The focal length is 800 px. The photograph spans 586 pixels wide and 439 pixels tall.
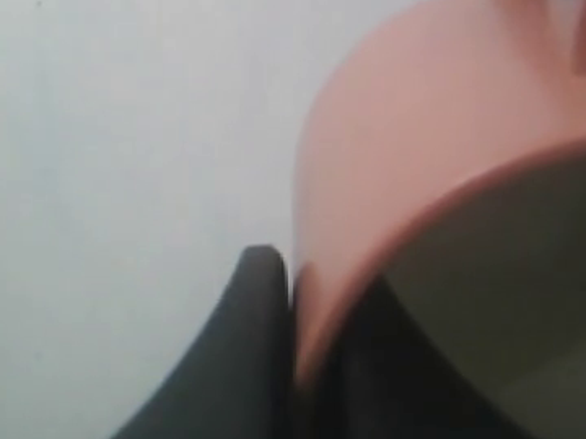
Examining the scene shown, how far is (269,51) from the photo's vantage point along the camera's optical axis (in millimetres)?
222

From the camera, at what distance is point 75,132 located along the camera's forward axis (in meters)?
0.230

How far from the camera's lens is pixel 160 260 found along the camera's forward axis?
232 mm

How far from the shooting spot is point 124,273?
233 mm

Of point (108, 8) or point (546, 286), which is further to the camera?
point (108, 8)

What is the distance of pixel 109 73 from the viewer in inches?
8.94

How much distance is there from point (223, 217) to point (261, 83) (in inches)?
1.55

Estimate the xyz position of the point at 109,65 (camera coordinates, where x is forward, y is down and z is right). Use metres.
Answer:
(0.227, -0.044, -0.053)

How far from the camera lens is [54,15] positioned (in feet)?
0.744

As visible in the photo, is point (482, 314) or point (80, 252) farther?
point (80, 252)

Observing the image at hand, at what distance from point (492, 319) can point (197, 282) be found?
104mm

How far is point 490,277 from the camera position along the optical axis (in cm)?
14.8

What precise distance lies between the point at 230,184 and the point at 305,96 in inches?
1.29

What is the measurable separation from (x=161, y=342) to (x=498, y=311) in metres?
0.114

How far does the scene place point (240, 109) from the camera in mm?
225

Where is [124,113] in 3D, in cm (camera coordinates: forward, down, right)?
(22.8, -3.1, -4.8)

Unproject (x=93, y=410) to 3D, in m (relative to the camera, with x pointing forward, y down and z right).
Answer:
(0.239, 0.054, -0.057)

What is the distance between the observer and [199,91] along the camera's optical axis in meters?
0.225

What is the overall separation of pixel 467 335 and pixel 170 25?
0.125m
